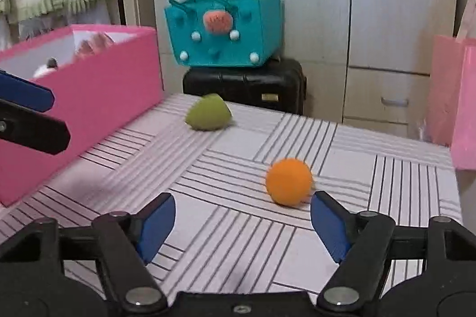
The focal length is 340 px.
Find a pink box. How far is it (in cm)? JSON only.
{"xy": [100, 100], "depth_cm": 37.9}
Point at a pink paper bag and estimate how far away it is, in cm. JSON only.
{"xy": [462, 100], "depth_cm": 56.2}
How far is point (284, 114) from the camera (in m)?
0.450
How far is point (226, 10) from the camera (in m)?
0.908
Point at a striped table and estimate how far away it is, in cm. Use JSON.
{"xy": [357, 171], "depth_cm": 33.2}
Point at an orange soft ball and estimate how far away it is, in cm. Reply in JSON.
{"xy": [289, 181], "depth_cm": 28.1}
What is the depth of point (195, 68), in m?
1.029
